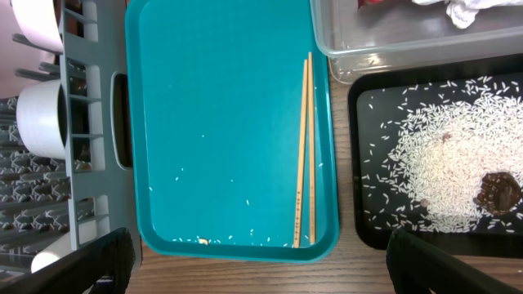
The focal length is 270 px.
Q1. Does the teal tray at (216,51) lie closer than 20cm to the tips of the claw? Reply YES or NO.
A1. NO

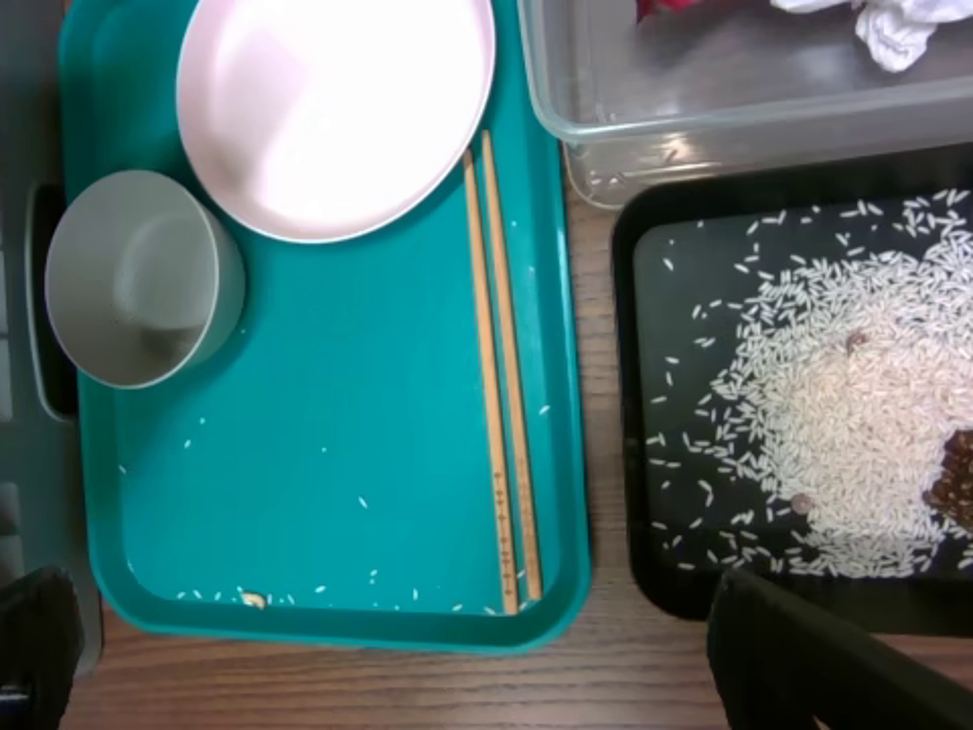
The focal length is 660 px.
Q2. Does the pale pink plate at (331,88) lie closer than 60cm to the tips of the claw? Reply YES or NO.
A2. YES

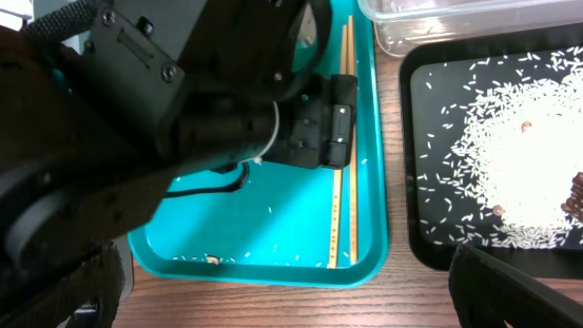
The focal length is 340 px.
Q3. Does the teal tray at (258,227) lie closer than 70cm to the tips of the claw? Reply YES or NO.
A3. YES

